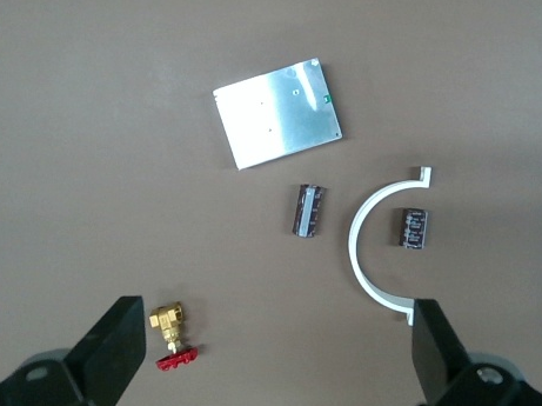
**If you stood in front of the camera, facing it, which way, left or right, would you turn your head to look straight at the white curved bracket?**
left

**On which side of the white curved bracket, right or left as the camera sees it, should a brace go so it doesn't tip when the gripper pushes it sideways?**
right

